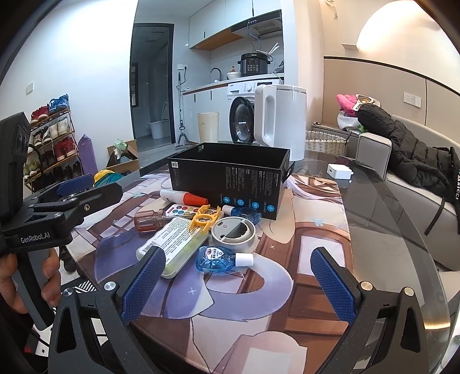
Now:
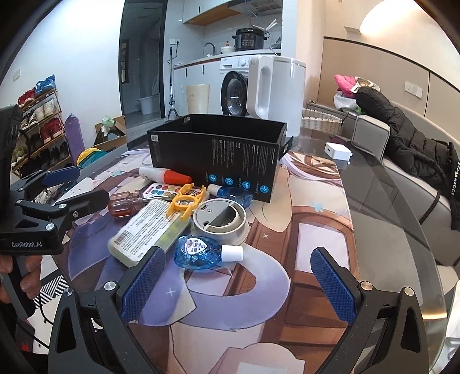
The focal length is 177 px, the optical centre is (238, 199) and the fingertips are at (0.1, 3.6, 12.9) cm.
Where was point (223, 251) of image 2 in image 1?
[237, 258]
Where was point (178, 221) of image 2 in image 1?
[198, 234]
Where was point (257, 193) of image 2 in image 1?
[264, 211]
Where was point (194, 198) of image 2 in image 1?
[211, 216]
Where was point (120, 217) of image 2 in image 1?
[145, 231]
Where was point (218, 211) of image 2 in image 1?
[232, 226]
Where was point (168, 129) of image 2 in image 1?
[186, 157]
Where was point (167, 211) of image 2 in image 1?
[189, 227]
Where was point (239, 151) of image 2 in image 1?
[248, 177]
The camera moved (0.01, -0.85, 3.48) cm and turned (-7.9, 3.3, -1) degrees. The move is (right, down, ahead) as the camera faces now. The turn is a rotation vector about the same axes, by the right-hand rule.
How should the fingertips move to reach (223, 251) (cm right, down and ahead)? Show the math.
Match in image 1: (237, 258)
Lens distortion: small
Corrected for the turn = (237, 258) rotated by (7.9, -3.3, 1) degrees = (226, 232)
Disparity in y = 232 − 251 = -19 px
Pixels from centre = 232 − 199 = 33 px
Depth = (focal length × move down − pixels from centre × move ahead) / disparity = (177 × (-0.85) − 33 × 3.48) / (-19) = (-150.45 − 114.84) / (-19) = -265.29 / (-19) = 14.0 cm
Right of the camera = (x − centre x) × depth / focal length = (223 − 238) × 14.0 / 177 = -1.2 cm
Down from the camera = (y − centre y) × depth / focal length = (251 − 199) × 14.0 / 177 = 4.1 cm
Offset = (right, down, depth) − fingertips = (-1.2, 4.1, 14.0) − (0.1, 3.6, 12.9) = (-1.3, 0.5, 1.1) cm
Between the fingers? maybe
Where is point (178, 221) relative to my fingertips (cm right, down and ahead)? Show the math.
Match in image 1: (198, 234)
Lens distortion: small
Corrected for the turn = (198, 234) rotated by (7.9, -3.3, 1) degrees = (188, 209)
Disparity in y = 209 − 221 = -12 px
Pixels from centre = 209 − 199 = 10 px
Depth = (focal length × move down − pixels from centre × move ahead) / disparity = (177 × (-0.85) − 10 × 3.48) / (-12) = (-150.45 − 34.8) / (-12) = -185.25 / (-12) = 15.4 cm
Right of the camera ≈ -5.5 cm
Down from the camera ≈ 2.0 cm
Offset = (right, down, depth) − fingertips = (-5.5, 2.0, 15.4) − (0.1, 3.6, 12.9) = (-5.6, -1.6, 2.5) cm
Between the fingers? no
